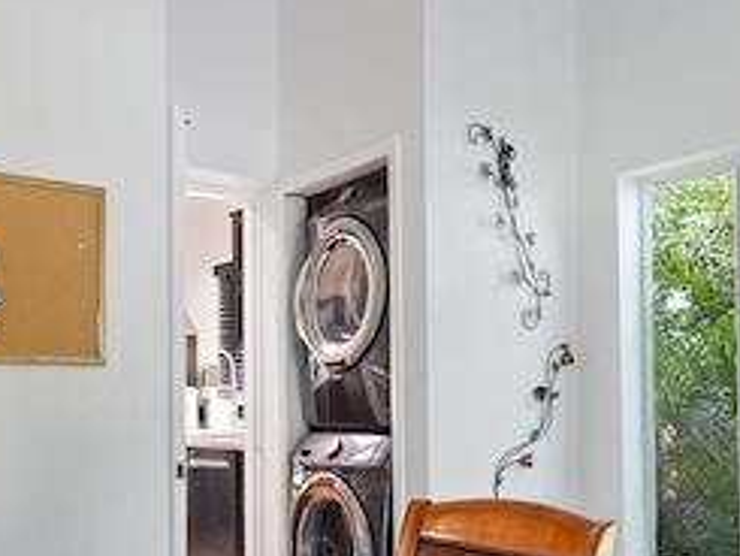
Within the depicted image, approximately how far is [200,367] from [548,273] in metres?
2.94

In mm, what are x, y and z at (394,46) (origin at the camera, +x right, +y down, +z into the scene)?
(102, -825, 3330)

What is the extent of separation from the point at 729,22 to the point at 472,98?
0.94 meters

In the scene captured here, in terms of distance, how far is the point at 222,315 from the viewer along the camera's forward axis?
5552 millimetres

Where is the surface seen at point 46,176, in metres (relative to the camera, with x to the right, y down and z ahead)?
(-0.83, -0.25, 2.40)

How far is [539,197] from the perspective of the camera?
11.4 feet

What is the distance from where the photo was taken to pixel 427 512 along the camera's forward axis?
140 centimetres

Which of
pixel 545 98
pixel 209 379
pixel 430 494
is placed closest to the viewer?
pixel 430 494

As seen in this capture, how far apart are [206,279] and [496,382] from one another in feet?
9.99

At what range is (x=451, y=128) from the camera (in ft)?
10.7

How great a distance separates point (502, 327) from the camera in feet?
10.8

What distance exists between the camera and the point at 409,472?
10.1ft

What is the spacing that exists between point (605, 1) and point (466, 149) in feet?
2.97

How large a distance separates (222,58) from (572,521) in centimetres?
295

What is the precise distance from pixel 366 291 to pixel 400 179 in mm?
444

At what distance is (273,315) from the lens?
384 cm

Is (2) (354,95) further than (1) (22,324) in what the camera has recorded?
Yes

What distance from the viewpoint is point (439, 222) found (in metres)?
3.18

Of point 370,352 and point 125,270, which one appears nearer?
point 125,270

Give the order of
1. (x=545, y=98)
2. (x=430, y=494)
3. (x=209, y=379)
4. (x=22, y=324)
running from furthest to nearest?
(x=209, y=379)
(x=545, y=98)
(x=430, y=494)
(x=22, y=324)

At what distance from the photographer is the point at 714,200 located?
326 centimetres

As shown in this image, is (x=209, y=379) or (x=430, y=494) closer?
(x=430, y=494)

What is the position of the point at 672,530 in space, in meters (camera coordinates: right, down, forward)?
(1.19, 0.99, 3.27)
